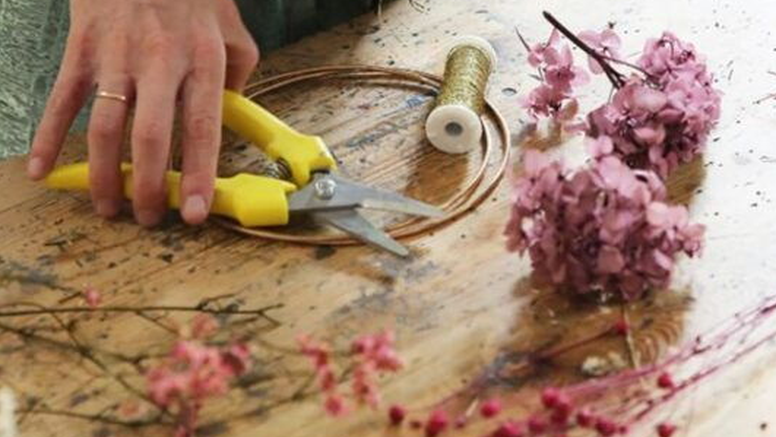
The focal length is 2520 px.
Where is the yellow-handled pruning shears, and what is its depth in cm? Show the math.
Location: (282, 189)
Edges: (51, 171), (440, 212)
Span in the image = sqrt((440 - 51)^2 + (212 - 171)^2) = 391 px
True span: about 20.3 cm
Depth = focal length * true span / span in the image = 2520 * 20.3 / 391 = 130.8 cm
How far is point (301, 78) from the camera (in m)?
1.434
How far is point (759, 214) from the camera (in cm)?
131.1
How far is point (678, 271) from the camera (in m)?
1.274
